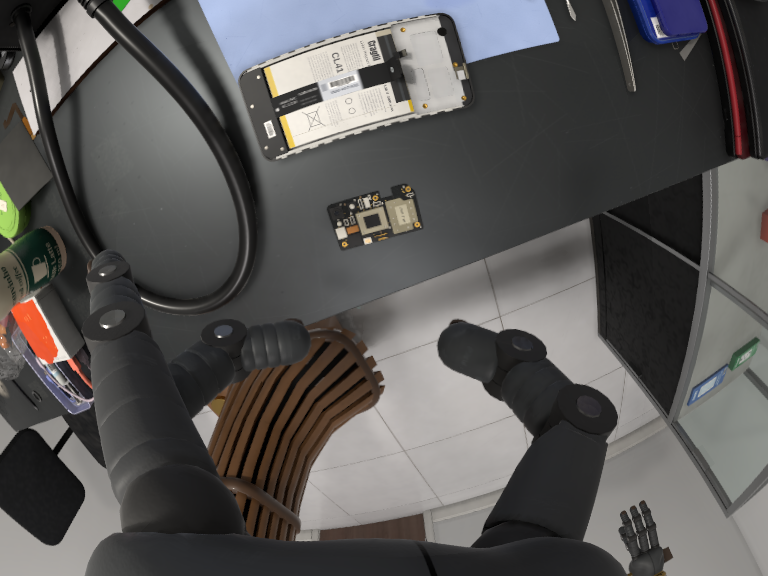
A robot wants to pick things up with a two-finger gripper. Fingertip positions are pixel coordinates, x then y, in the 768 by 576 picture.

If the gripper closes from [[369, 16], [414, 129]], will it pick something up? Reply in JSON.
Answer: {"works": true}

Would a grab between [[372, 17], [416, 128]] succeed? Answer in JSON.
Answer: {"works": true}

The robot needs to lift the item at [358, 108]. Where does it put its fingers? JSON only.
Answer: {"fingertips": [[312, 35], [346, 147]]}

